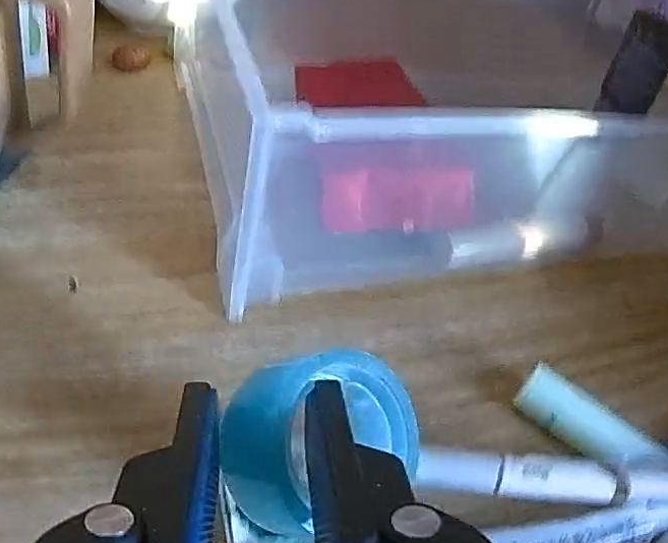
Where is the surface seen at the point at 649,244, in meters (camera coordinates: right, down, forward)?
(0.147, -0.011, 0.265)

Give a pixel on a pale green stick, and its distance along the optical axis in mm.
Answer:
[582,412], 185 mm

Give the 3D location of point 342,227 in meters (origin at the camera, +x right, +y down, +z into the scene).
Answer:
(0.002, -0.013, 0.187)

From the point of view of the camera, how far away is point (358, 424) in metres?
0.120

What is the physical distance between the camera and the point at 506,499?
172mm

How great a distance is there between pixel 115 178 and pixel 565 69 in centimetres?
28.3

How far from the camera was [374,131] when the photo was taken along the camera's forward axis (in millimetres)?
158

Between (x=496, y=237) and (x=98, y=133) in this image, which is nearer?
(x=496, y=237)

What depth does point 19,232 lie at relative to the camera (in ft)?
0.669

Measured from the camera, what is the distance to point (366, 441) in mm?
121

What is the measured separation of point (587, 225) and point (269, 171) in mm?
140

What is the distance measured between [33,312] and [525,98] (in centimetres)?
28.6

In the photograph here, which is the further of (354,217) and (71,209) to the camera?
(71,209)

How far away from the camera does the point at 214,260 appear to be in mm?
215

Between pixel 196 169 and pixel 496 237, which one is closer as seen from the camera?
pixel 496 237

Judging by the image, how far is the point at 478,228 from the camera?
211mm

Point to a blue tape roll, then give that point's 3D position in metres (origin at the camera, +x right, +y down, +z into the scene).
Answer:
[368, 412], at (0.007, 0.028, 0.121)

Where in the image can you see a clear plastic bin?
(266, 158)

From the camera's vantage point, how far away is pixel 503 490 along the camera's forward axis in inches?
6.41

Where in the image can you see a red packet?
(358,86)

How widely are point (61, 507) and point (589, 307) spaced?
7.97 inches
